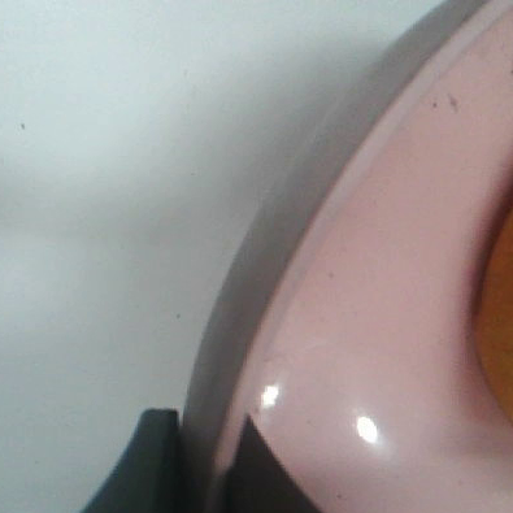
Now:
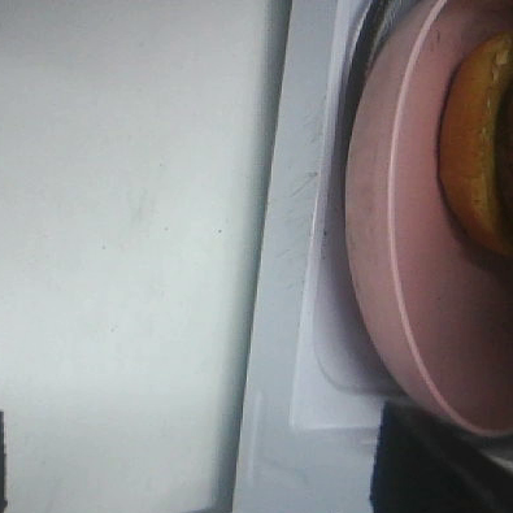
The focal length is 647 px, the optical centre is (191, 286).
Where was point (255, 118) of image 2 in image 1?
out of view
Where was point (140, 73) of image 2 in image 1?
out of view
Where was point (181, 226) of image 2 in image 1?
out of view
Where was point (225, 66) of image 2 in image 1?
out of view
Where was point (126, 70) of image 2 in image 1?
out of view
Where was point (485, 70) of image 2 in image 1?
out of view
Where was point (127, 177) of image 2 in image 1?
out of view
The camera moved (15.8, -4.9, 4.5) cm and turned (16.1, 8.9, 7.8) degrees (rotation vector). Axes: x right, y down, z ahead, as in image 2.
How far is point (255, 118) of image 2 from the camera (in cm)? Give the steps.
Match in image 1: out of view, so can't triangulate
Depth by eye: about 31.1 cm
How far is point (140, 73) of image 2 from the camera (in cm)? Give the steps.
Match in image 1: out of view, so can't triangulate
Depth by eye: about 27.1 cm
